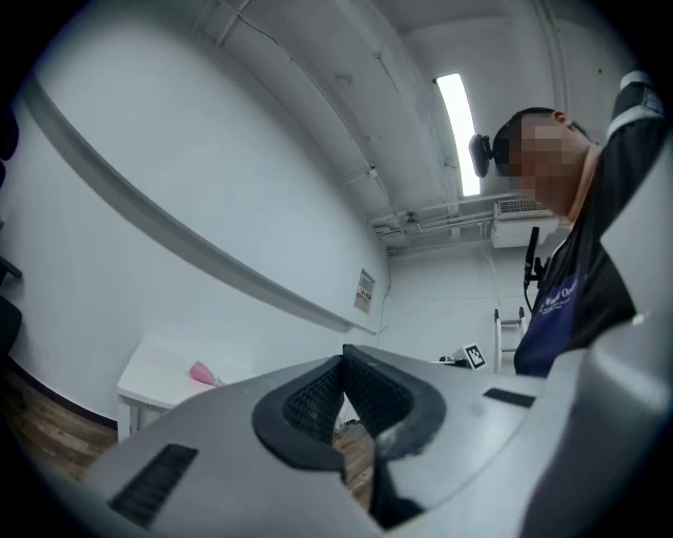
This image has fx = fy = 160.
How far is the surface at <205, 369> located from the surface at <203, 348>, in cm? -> 33.8
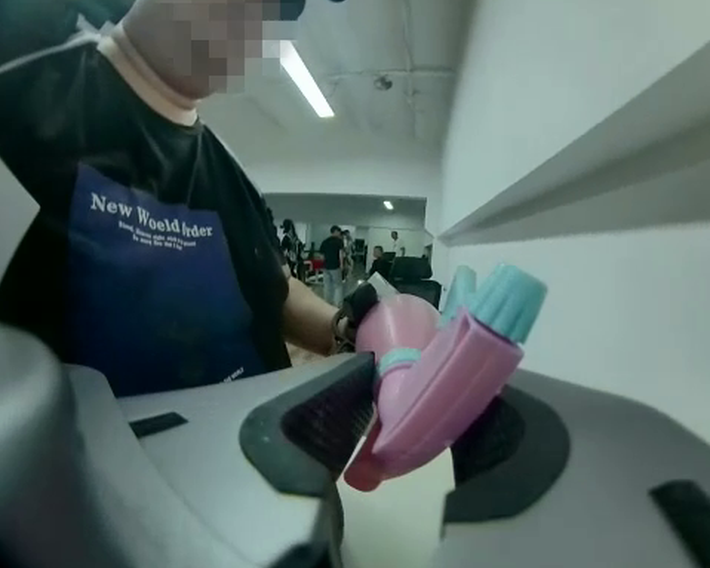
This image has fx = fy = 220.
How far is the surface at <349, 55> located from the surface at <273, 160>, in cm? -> 274.1
